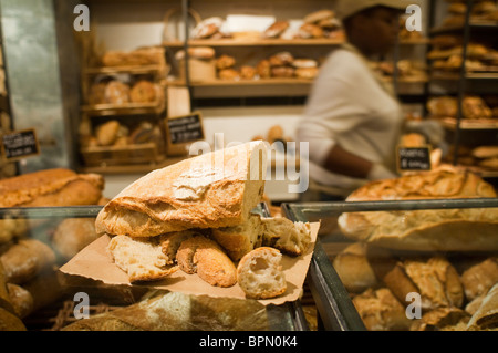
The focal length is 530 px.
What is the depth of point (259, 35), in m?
2.182
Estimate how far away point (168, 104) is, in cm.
230.7
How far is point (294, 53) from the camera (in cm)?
248.3
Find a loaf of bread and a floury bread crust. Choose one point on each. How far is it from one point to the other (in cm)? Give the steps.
Loaf of bread: pixel (179, 315), depth ≈ 63.7 cm
Floury bread crust: pixel (190, 194), depth ≈ 64.9 cm
Difference in the image plane ≈ 14.6 cm
Depth difference = 64.9 - 63.7 = 1.2 cm
Distance = √(difference in the image plane² + depth difference²) = √(14.6² + 1.2²) = 14.6 cm
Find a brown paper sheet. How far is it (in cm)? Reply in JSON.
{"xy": [182, 280], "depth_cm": 64.1}
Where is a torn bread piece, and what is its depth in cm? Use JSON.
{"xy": [141, 258], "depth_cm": 65.5}
